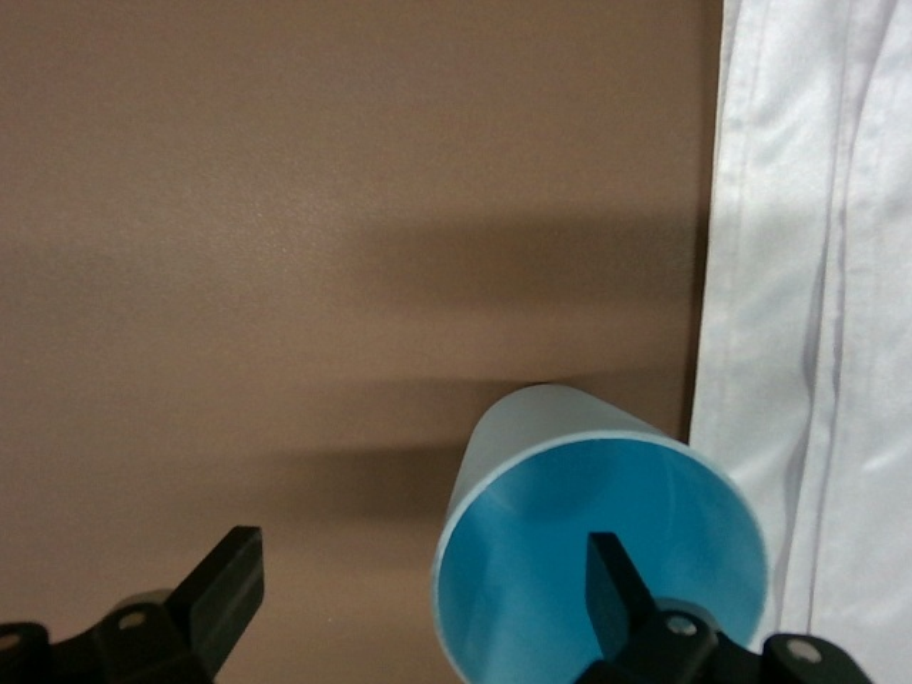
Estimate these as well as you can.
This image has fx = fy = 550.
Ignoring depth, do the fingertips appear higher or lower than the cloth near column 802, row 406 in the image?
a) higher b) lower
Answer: b
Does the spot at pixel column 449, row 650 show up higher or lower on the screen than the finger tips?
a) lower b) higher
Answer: a
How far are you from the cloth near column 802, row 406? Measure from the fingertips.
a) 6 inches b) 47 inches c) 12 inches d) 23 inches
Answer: a
